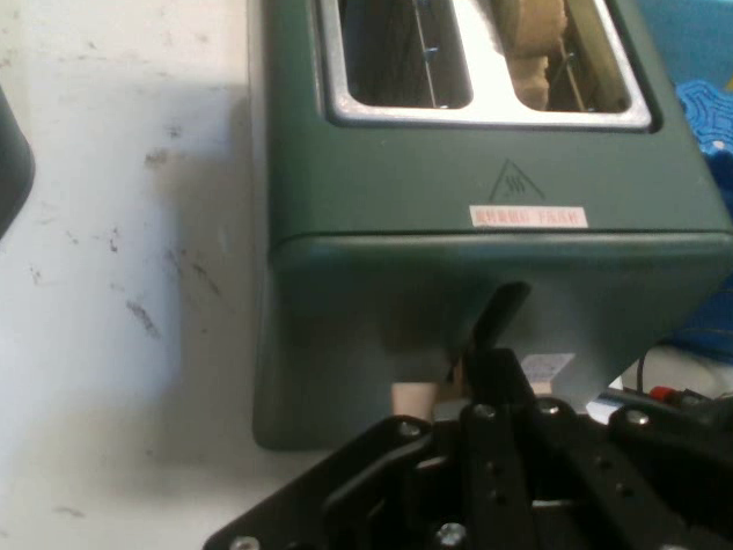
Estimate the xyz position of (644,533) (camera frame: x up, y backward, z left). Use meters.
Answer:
(-0.035, -0.096, -0.038)

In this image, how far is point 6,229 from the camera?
32.6cm

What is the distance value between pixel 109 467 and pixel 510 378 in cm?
18.9

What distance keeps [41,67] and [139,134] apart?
69 mm

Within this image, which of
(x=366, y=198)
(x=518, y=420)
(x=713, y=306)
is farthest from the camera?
(x=713, y=306)

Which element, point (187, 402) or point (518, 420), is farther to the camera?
point (187, 402)

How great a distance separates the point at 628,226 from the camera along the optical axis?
0.593 feet

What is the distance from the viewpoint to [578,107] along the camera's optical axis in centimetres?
23.0

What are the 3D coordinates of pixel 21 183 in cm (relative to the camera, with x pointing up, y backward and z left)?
(4.3, -33.0, 16.1)

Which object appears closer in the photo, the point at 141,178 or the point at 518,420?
the point at 518,420

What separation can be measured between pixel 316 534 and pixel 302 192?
0.302 feet

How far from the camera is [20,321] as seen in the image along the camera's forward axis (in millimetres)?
306

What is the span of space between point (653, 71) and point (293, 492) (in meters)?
0.17

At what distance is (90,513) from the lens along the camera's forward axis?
27.2 cm

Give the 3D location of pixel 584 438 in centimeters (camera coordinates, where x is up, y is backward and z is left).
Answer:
(-2.9, -12.4, -3.8)

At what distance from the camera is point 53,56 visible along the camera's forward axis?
0.39 metres

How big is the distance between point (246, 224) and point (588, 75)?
0.607 feet

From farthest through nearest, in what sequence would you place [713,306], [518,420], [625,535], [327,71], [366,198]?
1. [713,306]
2. [327,71]
3. [366,198]
4. [518,420]
5. [625,535]

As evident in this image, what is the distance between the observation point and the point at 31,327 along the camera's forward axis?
0.31 metres

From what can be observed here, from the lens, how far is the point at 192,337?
315 millimetres

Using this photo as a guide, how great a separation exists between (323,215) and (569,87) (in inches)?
4.41

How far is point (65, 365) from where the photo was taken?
0.983ft

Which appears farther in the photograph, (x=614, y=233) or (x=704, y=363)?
(x=704, y=363)
